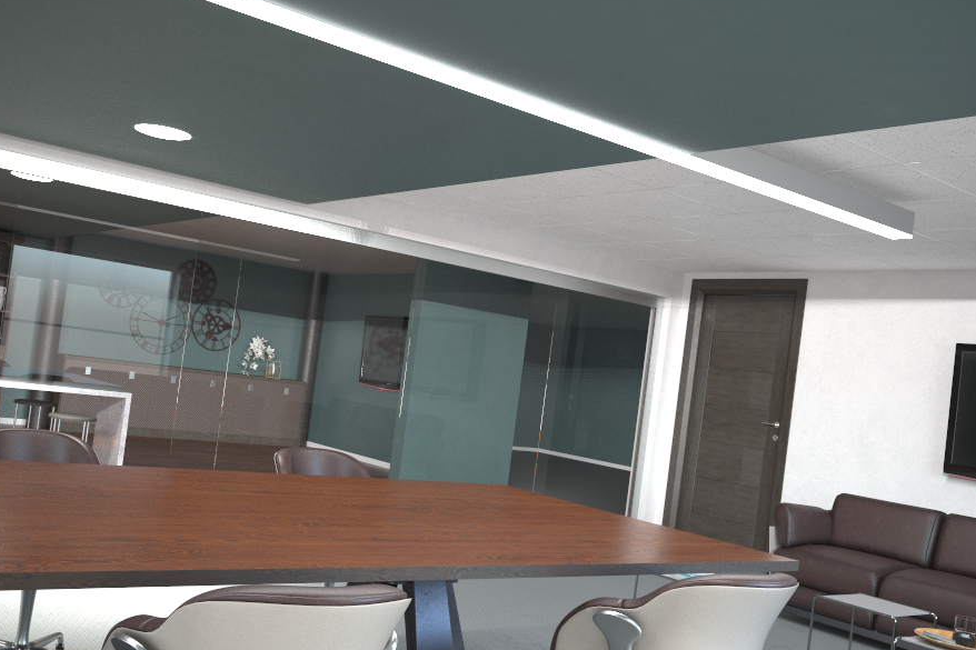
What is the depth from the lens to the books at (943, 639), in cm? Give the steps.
Edges: (920, 632), (959, 646)
Physical size parallel to the image plane ≈ 15.3 cm
Size in the image = √((959 - 920)² + (646 - 632)²) = 41 px
Focal length ≈ 990 px
Depth = focal length × physical size / size in the image = 990 × 15.3 / 41 = 369.4 cm
